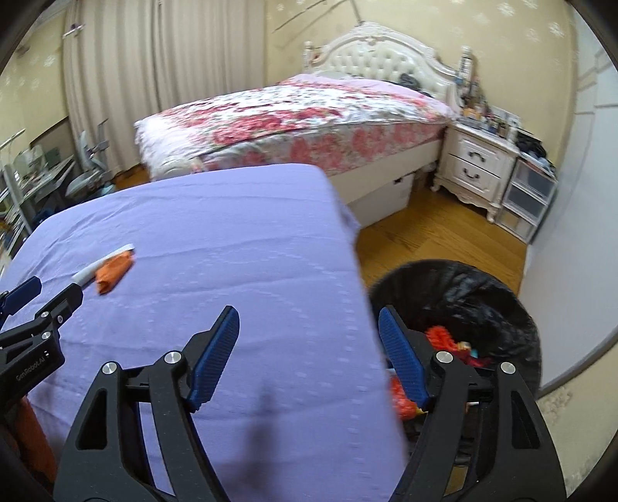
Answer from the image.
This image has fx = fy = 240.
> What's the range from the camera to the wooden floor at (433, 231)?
About 1235 millimetres.
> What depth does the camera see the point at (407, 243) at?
About 1171 millimetres.
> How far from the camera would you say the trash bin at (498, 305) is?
About 263 millimetres.
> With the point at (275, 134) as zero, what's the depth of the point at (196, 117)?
About 181 millimetres.
